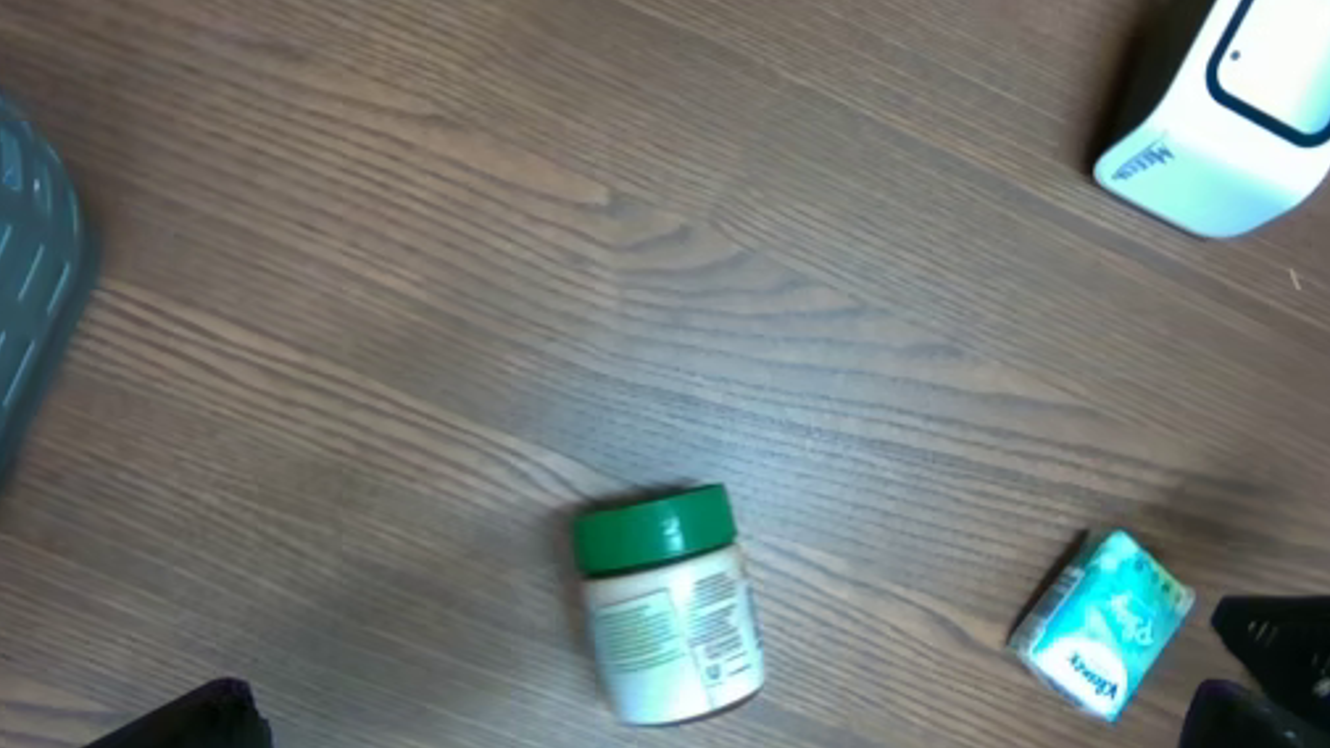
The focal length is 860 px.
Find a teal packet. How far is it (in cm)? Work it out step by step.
Position in the image: (1096, 628)
Opposite edges: (1056, 686), (1154, 563)
Size in the image = sqrt((1154 - 1056)**2 + (686 - 563)**2) = 157 px
True size ~ 7.4 cm
Distance from the camera = focal length * true size / size in the image = 860 * 7.4 / 157 = 40.5 cm
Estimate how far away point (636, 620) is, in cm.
33.0
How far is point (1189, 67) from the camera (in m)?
0.384
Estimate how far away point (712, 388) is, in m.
0.398
